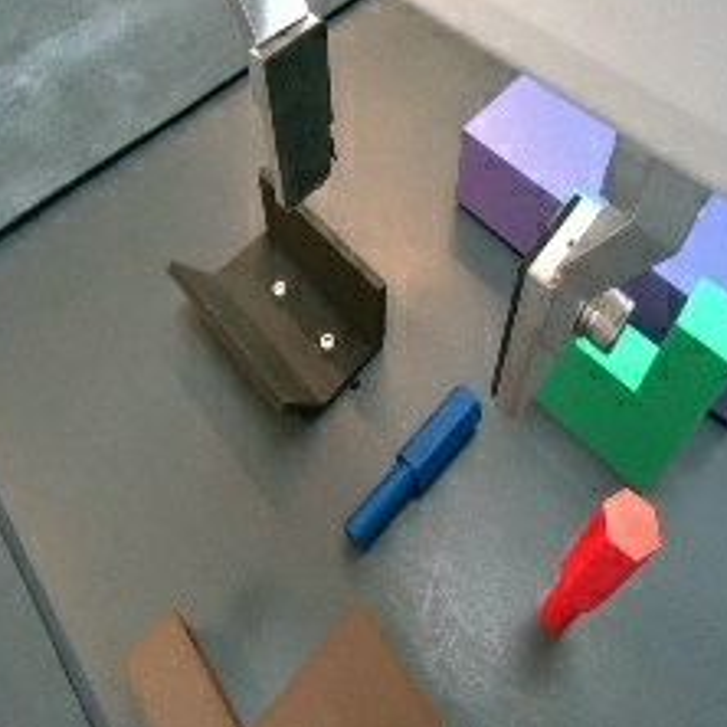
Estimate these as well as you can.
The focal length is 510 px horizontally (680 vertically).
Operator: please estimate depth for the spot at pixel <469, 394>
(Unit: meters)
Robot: 0.312 meters from the camera.
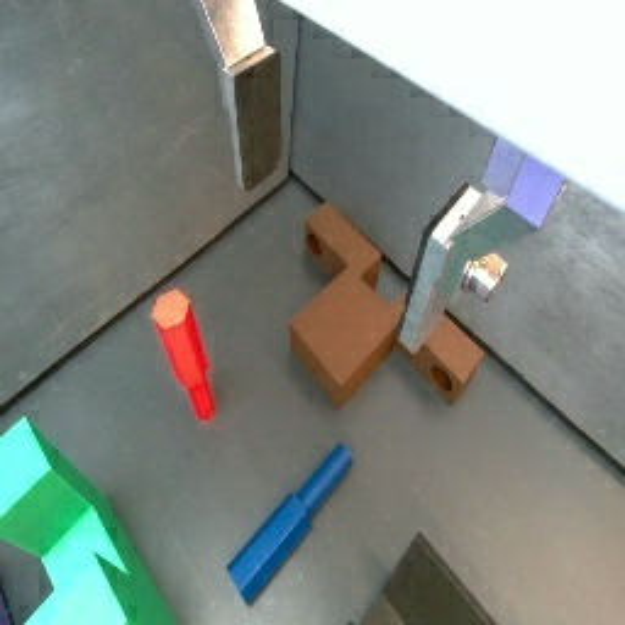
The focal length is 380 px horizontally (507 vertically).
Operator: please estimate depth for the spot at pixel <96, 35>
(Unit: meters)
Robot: 0.262 meters from the camera.
